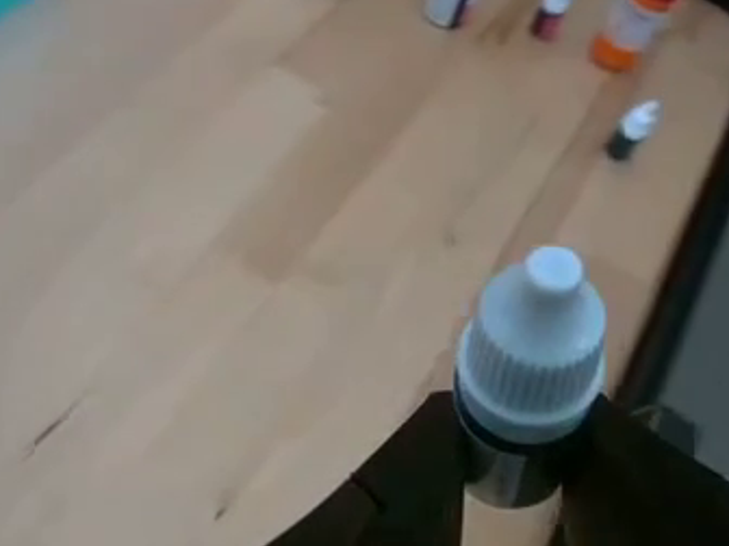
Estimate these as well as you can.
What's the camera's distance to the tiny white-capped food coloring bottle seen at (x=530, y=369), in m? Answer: The tiny white-capped food coloring bottle seen at (x=530, y=369) sits about 0.08 metres away.
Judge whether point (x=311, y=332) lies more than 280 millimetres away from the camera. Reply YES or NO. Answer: YES.
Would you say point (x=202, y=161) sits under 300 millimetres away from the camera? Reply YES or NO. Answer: NO.
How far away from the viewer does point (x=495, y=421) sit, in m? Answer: Somewhere near 0.09 metres.
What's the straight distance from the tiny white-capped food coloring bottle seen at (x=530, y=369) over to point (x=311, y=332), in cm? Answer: About 30 centimetres, straight-line.
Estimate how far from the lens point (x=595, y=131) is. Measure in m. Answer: Point (x=595, y=131) sits about 0.49 metres away.
